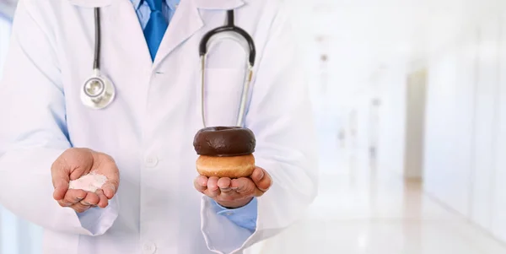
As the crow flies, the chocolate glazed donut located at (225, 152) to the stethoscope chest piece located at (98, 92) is 23.8 centimeters.
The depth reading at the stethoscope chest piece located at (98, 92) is 92.6 centimeters.
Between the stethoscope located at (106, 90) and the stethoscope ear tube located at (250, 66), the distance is 22.6 centimeters.
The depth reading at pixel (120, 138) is 95.8 centimeters.
